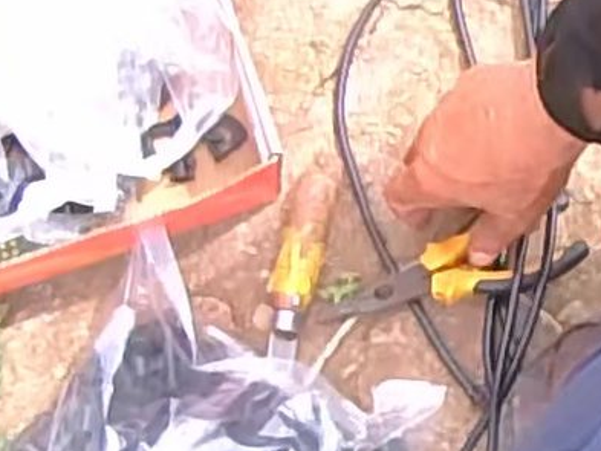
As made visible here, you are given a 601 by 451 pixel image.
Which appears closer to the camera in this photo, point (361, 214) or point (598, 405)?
point (598, 405)

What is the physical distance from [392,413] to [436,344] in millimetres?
100

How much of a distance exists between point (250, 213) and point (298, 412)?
0.145 metres

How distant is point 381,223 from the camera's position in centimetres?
63.0

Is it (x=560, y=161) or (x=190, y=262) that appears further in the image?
(x=190, y=262)

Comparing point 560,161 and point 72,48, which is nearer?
point 560,161

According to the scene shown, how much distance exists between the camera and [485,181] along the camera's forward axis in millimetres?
515

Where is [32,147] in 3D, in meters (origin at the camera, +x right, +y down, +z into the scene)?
(-0.155, -0.045, 0.605)

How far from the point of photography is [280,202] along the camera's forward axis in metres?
0.628

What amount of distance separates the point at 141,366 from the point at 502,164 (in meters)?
0.221

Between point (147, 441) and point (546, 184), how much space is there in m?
0.238

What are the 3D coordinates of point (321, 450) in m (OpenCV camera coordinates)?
(0.011, 0.115, 0.511)

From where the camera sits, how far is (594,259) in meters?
0.607

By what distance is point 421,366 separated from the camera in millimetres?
587

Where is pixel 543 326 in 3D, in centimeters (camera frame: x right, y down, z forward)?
(14.5, 6.0, 59.1)

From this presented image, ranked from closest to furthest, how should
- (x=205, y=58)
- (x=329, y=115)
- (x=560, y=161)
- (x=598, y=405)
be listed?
(x=598, y=405), (x=560, y=161), (x=205, y=58), (x=329, y=115)

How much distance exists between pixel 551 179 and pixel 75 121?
28.1 cm

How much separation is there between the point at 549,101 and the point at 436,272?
0.481 feet

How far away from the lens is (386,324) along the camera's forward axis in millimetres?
601

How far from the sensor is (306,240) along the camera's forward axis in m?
0.598

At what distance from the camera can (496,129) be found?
501mm

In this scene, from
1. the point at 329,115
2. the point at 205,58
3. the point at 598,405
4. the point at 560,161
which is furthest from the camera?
the point at 329,115

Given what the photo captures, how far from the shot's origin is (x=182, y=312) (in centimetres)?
56.5
